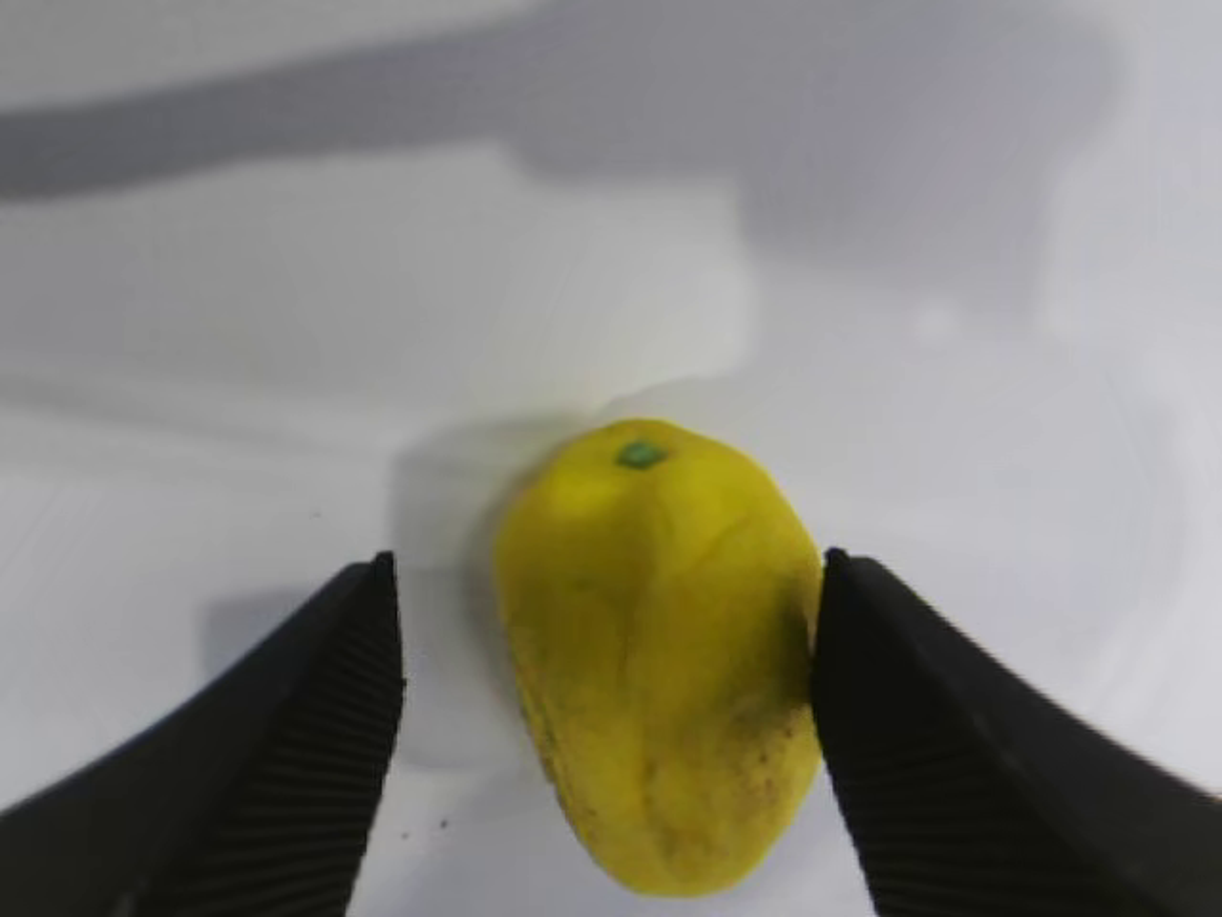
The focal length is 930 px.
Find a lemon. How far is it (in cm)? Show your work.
Pixel: (659, 572)
Opposite edges: (514, 658), (808, 658)
Apparent size = 808 - 514 = 294 px
Real size ≈ 3.9 cm
Distance from the camera = focal length × real size / apparent size = 930 × 3.9 / 294 = 12.3 cm
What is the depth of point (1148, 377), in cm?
21.7
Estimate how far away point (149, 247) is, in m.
0.12
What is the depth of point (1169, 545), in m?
0.24
